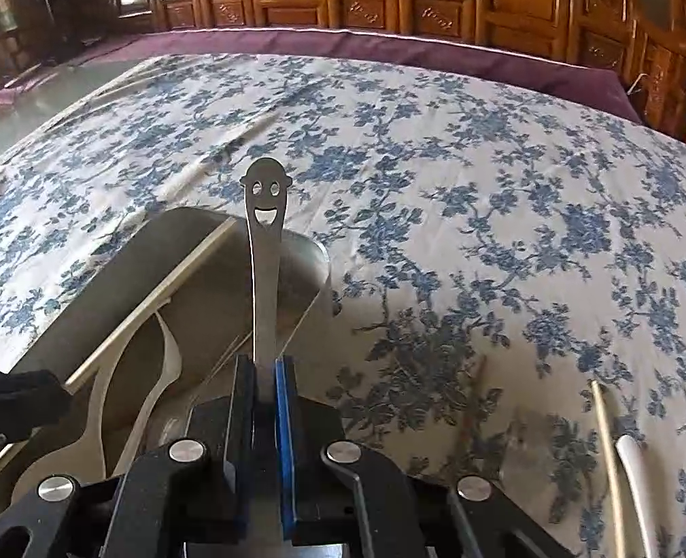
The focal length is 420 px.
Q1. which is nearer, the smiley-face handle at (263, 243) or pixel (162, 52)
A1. The smiley-face handle at (263, 243)

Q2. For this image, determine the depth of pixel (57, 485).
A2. About 58 mm

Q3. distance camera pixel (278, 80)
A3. About 523 mm

